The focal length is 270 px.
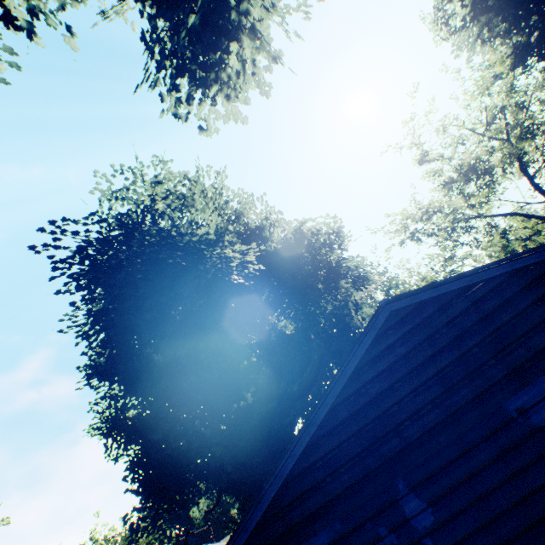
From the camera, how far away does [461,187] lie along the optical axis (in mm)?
27219

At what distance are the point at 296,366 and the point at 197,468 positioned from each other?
1064cm

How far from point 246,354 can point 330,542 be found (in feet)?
42.3

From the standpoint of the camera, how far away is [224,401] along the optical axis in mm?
19156

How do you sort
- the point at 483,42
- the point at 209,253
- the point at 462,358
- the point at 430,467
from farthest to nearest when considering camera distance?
the point at 483,42 → the point at 209,253 → the point at 462,358 → the point at 430,467

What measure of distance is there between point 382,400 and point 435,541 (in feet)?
6.22

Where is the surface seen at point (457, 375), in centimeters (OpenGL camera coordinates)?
(318, -178, -468)

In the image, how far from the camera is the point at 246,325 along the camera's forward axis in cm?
1609

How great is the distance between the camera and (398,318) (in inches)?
216

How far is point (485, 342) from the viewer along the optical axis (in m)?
4.71

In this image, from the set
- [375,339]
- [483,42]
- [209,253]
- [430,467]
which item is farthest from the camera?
[483,42]

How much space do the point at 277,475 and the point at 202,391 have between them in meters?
13.9

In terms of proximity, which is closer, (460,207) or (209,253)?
(209,253)

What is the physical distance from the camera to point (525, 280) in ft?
15.9

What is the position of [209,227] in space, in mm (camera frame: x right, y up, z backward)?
(-3287, 2348, -14312)

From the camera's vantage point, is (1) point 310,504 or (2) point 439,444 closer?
(2) point 439,444

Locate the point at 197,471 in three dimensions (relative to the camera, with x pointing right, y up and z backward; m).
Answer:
(-4.78, -12.75, -17.47)

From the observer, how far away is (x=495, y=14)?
22.5 meters

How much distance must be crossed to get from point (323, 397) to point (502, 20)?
3646cm

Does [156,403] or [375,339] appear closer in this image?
[375,339]

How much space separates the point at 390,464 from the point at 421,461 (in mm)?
482

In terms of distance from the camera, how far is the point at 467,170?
22172mm

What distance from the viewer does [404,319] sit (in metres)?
5.43
